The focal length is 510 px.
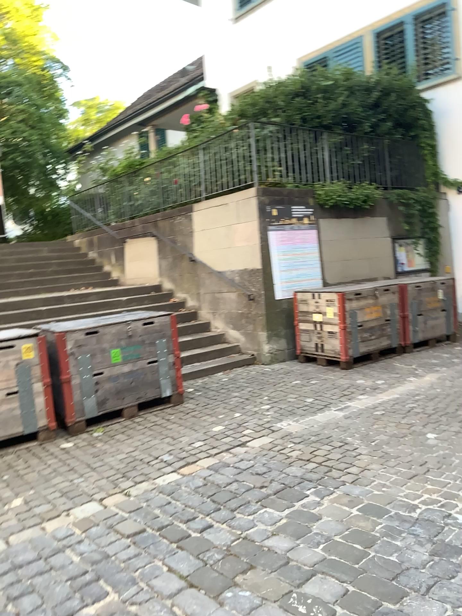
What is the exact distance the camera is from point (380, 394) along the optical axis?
4883 millimetres

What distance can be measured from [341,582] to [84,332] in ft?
11.0

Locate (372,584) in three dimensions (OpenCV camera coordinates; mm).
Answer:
(577, 1144, 2066)

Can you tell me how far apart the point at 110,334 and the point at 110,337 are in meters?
0.02

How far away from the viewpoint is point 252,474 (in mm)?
3379

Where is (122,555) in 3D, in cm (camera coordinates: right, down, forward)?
(-53, 127, 255)

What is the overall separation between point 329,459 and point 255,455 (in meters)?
0.56

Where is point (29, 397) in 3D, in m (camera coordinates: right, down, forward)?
(-1.73, 0.82, 4.41)

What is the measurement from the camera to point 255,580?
2201mm

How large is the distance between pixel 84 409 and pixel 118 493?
155 centimetres

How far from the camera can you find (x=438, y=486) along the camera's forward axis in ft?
9.33

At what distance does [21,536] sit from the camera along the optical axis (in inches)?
115

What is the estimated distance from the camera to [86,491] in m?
3.44

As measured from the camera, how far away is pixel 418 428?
3.85 meters

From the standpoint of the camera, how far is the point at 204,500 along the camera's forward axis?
3061mm

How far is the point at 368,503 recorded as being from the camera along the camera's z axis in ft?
9.06

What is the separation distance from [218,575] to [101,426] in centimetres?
278
